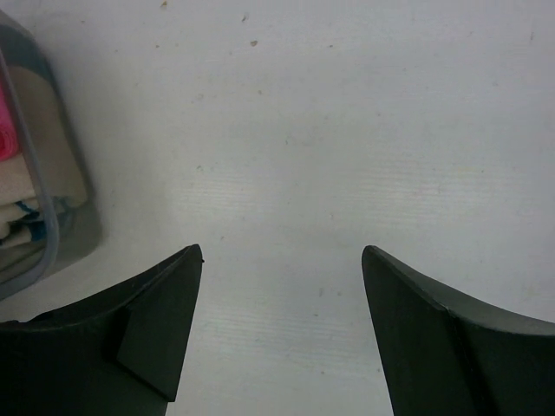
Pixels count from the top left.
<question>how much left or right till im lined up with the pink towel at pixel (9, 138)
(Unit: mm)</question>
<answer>Left 203 millimeters.</answer>
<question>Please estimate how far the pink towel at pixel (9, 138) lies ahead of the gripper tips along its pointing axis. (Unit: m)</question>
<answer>~0.121 meters.</answer>
